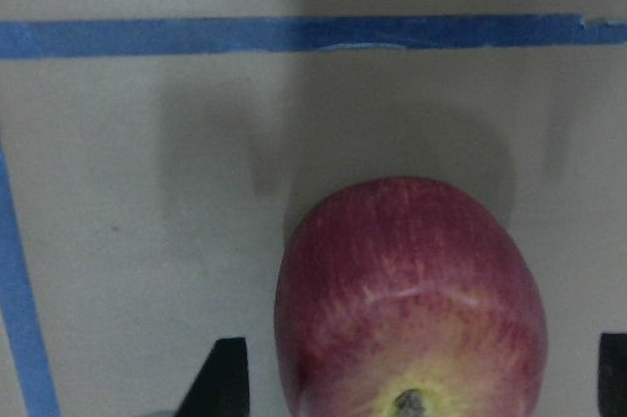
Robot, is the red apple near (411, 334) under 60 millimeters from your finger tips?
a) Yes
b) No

a

